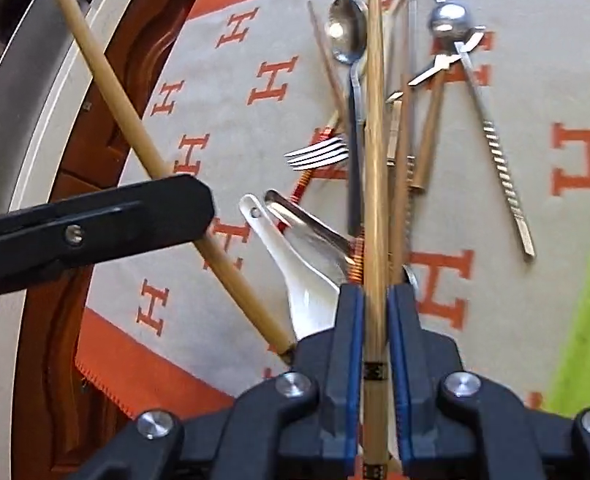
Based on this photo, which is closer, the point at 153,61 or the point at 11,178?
the point at 11,178

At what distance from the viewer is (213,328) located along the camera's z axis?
33.8 cm

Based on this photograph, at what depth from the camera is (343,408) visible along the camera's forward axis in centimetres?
7.8

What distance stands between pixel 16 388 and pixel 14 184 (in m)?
0.261

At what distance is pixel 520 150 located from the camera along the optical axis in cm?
22.2

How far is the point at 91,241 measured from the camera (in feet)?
0.356

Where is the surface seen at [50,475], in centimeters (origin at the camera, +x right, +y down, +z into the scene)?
(-37.2, 35.3, 52.3)

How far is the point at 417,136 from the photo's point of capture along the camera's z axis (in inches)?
10.49

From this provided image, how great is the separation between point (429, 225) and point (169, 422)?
0.205 m

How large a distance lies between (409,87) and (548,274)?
151mm

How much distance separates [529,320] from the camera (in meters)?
0.200

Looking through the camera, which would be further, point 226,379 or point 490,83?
point 226,379

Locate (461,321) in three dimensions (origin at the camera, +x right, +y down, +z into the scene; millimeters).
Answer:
(86, 45, 223)

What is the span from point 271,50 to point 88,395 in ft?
1.723

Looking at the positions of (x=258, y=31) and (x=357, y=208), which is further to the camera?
(x=258, y=31)

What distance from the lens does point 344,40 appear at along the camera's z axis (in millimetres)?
312

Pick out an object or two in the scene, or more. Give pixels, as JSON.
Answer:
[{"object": "patterned chopstick", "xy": [372, 152]}]

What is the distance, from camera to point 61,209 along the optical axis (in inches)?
4.19
